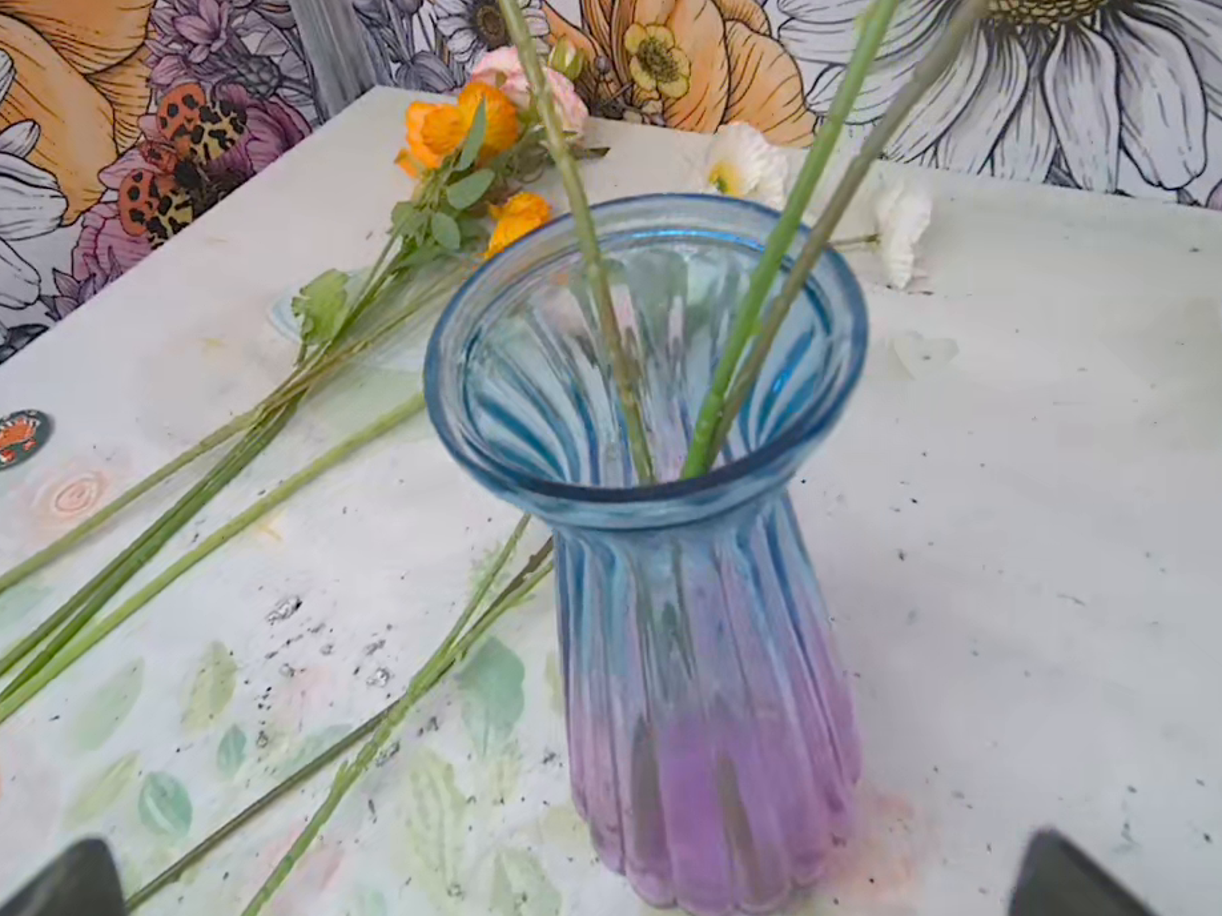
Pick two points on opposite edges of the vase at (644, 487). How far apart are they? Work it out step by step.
True size ≈ 21.1 cm
Edge pixels: (639, 894), (648, 199)
Size in the image = √((648 − 639)² + (894 − 199)²) = 695 px
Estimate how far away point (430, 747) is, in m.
0.385
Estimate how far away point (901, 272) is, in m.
0.518
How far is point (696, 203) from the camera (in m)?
0.233
